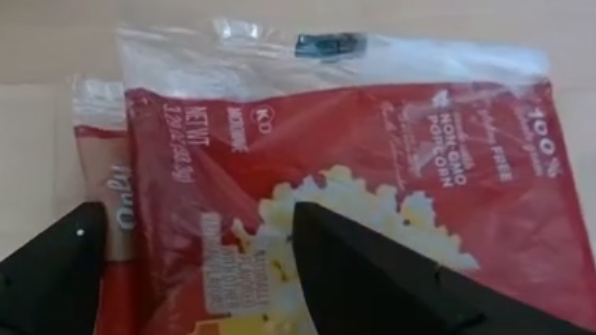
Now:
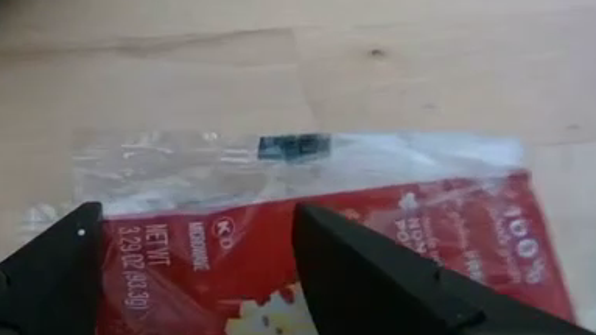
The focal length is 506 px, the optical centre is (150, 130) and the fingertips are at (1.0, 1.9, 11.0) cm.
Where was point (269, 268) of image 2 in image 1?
[305, 155]
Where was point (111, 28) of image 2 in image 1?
out of view
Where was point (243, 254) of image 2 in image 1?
[280, 140]
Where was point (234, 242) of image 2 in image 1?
[272, 127]
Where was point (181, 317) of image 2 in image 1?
[221, 193]
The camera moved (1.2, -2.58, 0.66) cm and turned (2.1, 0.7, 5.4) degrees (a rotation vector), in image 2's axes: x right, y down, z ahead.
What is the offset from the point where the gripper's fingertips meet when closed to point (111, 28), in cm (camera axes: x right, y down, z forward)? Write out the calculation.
In image 1: out of view, so can't triangulate
Estimated depth ≈ 15.4 cm
Right of the camera = (x − centre x) × depth / focal length = (111 − 150) × 15.4 / 506 = -1.2 cm
Down from the camera = (y − centre y) × depth / focal length = (28 − 130) × 15.4 / 506 = -3.1 cm
Offset = (right, down, depth) − fingertips = (-1.2, -3.1, 15.4) − (1.0, 1.9, 11.0) = (-2.2, -5.0, 4.4) cm
Between the fingers? no
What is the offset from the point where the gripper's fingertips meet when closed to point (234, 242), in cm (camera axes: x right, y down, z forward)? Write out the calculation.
In image 1: (272, 127)
Lens distortion: small
Without the rotation = (272, 127) rotated by (-2.1, -0.7, -5.4) degrees = (266, 134)
Shift in y = 134 − 242 = -108 px
Pixels from centre = 134 − 130 = 4 px
Depth = (focal length × move down − pixels from centre × move ahead) / shift = (506 × (-2.58) − 4 × 0.66) / (-108) = (-1305.48 − 2.64) / (-108) = -1308.12 / (-108) = 12.1 cm
Right of the camera = (x − centre x) × depth / focal length = (234 − 150) × 12.1 / 506 = 2.0 cm
Down from the camera = (y − centre y) × depth / focal length = (242 − 130) × 12.1 / 506 = 2.7 cm
Offset = (right, down, depth) − fingertips = (2.0, 2.7, 12.1) − (1.0, 1.9, 11.0) = (1.0, 0.8, 1.1) cm
Between the fingers? maybe
